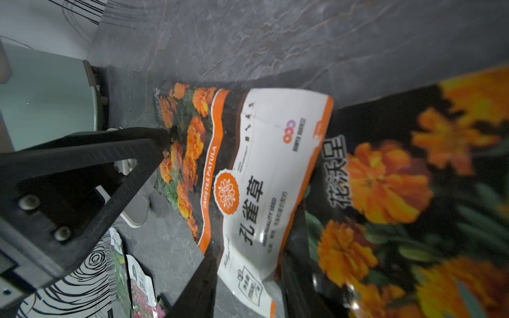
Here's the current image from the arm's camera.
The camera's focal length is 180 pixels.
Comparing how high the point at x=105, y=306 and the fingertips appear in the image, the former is lower.
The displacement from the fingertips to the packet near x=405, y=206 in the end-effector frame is 5 centimeters to the right, 5 centimeters up and 2 centimeters back.
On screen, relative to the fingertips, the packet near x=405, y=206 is higher.
